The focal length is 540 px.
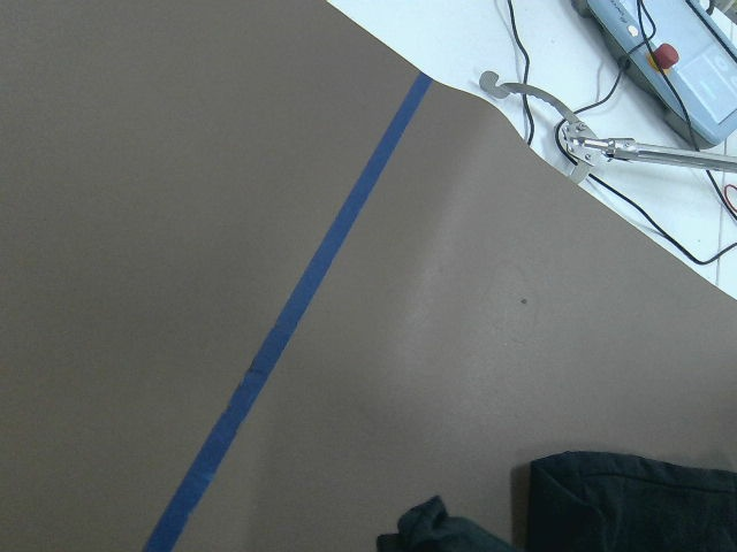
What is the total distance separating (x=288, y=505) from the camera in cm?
22.0

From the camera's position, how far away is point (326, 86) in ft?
1.02

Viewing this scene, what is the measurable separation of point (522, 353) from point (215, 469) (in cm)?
17.2

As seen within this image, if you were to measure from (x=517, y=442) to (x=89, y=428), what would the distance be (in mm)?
198

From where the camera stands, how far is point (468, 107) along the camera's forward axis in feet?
1.16

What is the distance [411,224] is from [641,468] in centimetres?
18.7

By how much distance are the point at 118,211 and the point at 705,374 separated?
0.36m

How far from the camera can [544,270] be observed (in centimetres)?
32.7

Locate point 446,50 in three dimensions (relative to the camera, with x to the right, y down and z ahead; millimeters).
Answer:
(82, -244, 569)

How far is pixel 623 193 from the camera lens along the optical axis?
61.6cm

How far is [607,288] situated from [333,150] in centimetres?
19.5

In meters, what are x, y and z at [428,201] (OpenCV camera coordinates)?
(0.035, -0.045, 0.310)

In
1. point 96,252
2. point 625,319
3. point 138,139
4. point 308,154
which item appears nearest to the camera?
point 96,252

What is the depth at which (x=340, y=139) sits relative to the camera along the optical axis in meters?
0.30

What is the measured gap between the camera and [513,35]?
629 mm

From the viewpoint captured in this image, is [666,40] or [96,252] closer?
[96,252]

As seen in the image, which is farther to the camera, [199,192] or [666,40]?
[666,40]

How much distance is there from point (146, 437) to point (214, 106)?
0.17 meters

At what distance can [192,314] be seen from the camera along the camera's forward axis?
0.23m

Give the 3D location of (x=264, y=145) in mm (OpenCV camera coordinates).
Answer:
(-55, -70, 280)

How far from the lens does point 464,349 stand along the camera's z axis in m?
0.28

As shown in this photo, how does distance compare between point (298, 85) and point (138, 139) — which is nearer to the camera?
point (138, 139)

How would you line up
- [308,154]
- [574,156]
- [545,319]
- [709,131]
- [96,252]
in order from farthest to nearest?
[709,131] > [574,156] > [545,319] > [308,154] > [96,252]
